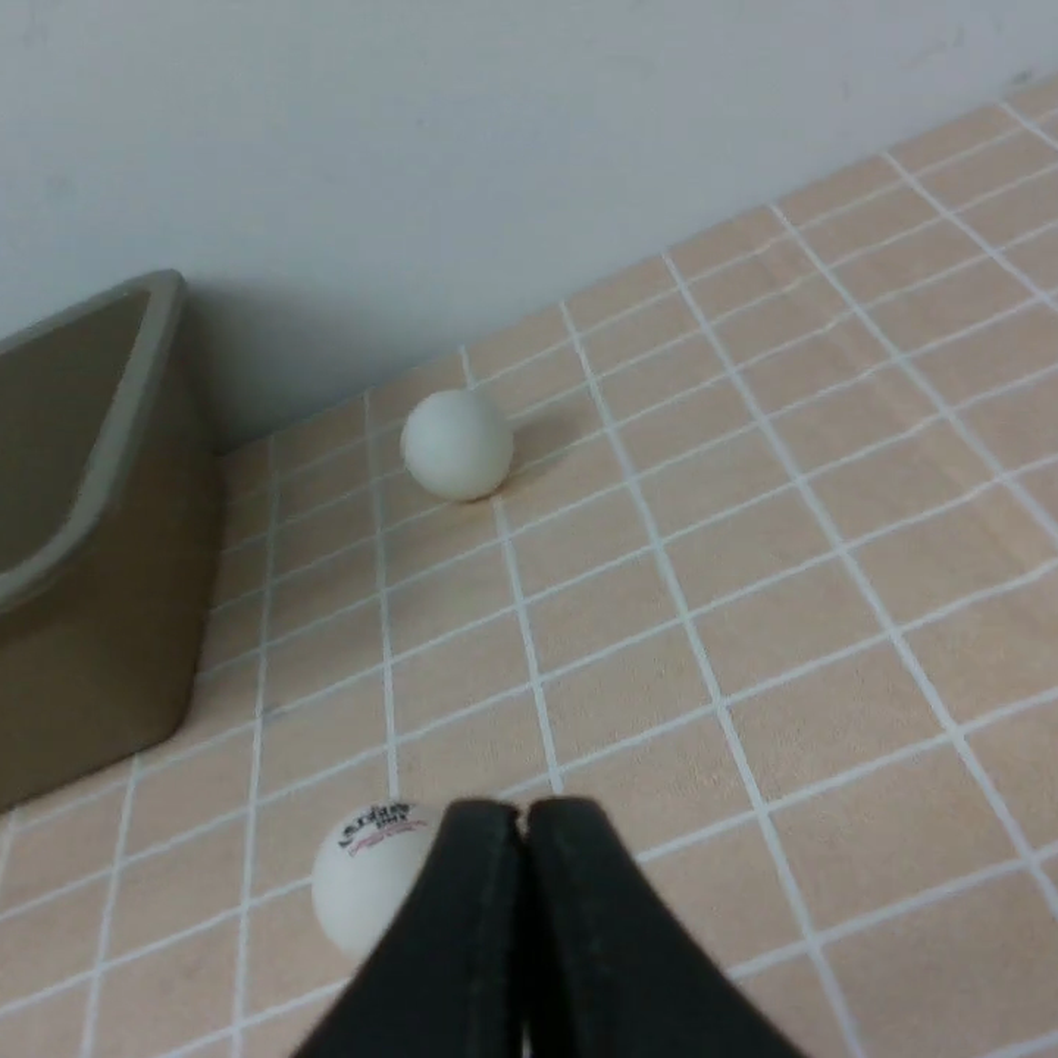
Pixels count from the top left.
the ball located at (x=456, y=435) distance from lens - 18.1 inches
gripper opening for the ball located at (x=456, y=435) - 1.5 inches
